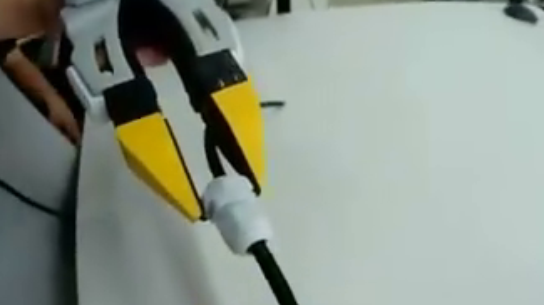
- the gland grip opening (centimeters): 1.9
- the gland range from camera (centimeters): 13.2
